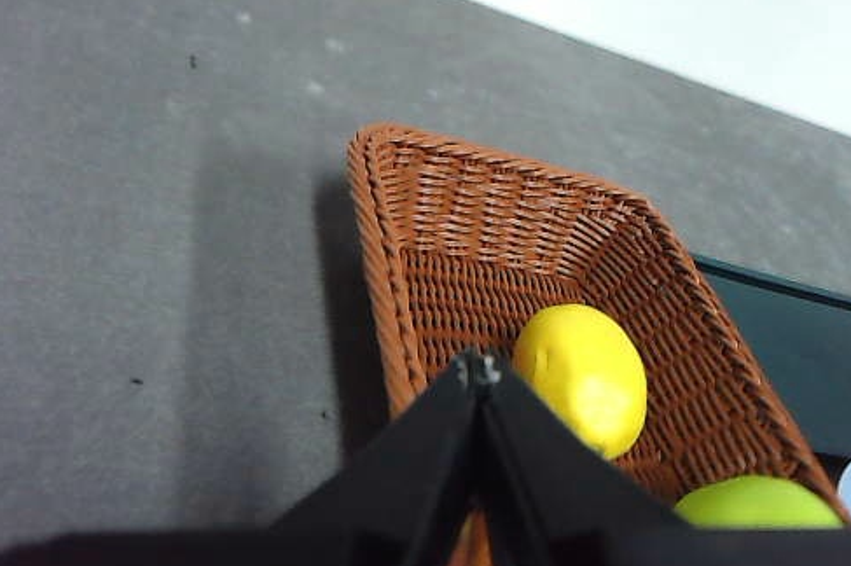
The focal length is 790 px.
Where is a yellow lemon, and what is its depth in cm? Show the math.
Location: (575, 355)
Endpoints: (534, 316), (642, 423)
Size in pixels = √((642 - 534)² + (423 - 316)²) = 152 px
Actual size ≈ 6.3 cm
Distance from the camera = focal length × actual size / size in pixels = 790 × 6.3 / 152 = 32.7 cm
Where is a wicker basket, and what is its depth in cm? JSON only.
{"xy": [477, 236], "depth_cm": 43.5}
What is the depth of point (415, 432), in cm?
9.9
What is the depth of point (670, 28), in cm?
83.4
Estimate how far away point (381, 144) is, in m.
0.381
